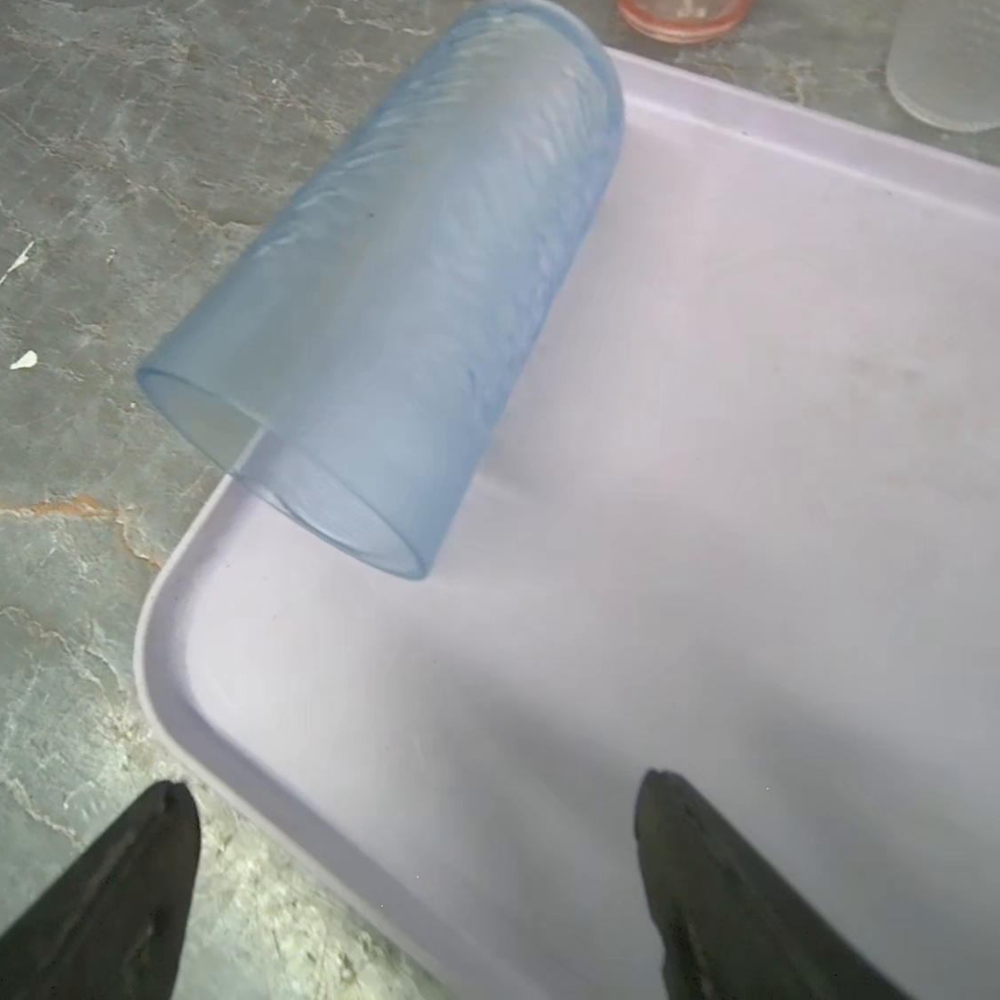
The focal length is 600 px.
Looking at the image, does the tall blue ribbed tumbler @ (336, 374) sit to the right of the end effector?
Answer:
No.
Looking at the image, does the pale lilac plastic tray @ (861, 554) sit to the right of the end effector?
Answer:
Yes.
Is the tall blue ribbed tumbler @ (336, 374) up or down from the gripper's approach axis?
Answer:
To aim directly at the tall blue ribbed tumbler @ (336, 374), the end effector must shift, in its own frame, up.
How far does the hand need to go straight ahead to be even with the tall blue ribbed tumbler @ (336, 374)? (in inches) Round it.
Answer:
The tall blue ribbed tumbler @ (336, 374) is 2 in ahead.
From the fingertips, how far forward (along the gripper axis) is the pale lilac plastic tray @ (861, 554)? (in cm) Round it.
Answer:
That'd be 8 cm.
